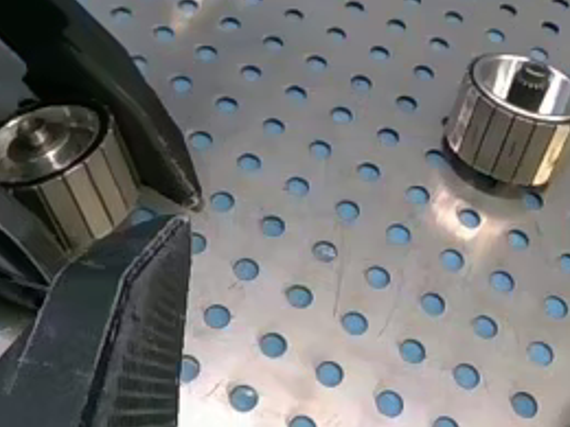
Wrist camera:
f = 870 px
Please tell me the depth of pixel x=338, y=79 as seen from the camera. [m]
0.259 m
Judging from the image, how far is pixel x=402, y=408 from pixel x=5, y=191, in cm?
10.2 cm
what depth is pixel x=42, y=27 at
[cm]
20.5 cm
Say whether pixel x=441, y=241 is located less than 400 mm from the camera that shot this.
Yes
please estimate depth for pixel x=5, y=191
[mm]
188 mm
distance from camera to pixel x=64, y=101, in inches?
8.4 in
